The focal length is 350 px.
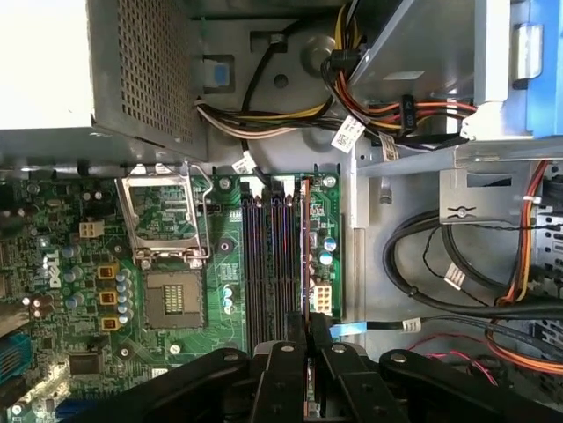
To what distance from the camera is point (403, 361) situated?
0.341 feet

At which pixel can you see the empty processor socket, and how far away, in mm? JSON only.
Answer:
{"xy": [177, 304], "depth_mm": 245}

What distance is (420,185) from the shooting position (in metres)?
0.253

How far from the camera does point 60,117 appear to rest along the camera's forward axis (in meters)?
0.095

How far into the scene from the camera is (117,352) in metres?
0.249

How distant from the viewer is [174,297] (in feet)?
0.802

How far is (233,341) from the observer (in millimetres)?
249

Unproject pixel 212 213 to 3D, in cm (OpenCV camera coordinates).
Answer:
(-4.8, -0.1, 23.8)

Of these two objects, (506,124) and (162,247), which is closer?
(506,124)

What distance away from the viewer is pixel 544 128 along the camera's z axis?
3.50 inches

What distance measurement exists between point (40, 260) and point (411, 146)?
0.876 ft

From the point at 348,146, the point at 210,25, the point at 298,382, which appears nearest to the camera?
the point at 298,382

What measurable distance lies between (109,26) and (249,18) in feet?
0.527

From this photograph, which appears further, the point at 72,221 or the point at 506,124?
the point at 72,221

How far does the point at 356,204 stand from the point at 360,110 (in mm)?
67

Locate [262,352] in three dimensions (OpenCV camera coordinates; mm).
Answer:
(-7, 47, 119)

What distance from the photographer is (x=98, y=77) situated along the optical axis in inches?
3.85

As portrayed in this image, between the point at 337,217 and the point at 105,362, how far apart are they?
19.7 centimetres
